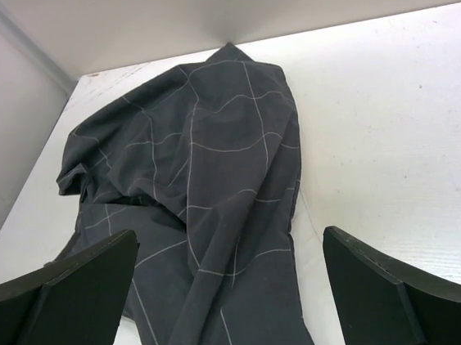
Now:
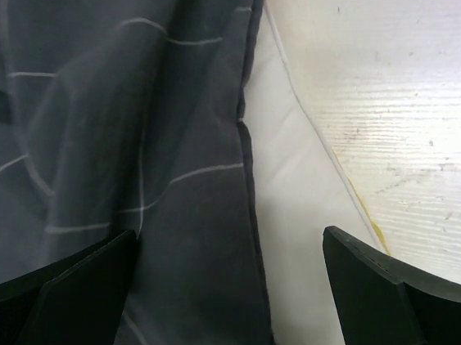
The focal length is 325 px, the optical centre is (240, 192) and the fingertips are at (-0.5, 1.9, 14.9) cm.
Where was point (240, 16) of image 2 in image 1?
[289, 191]
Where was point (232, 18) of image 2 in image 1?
[285, 192]
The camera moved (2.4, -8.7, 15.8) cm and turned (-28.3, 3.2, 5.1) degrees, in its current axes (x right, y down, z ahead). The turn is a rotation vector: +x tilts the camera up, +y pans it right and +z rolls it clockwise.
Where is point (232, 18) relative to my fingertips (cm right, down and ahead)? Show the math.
Match in image 1: (285, 192)
Lens distortion: too large to triangulate
Depth by eye ≈ 20.3 cm
Right of the camera = (x - centre x) × depth / focal length = (232 - 240) × 20.3 / 325 = -0.5 cm
Down from the camera = (y - centre y) × depth / focal length = (18 - 192) × 20.3 / 325 = -10.9 cm
Offset = (right, down, depth) - fingertips = (-0.5, -10.9, 20.3) - (-0.5, 1.9, 14.9) = (0.0, -12.8, 5.4) cm
Would the fingertips close on that exact spot? no
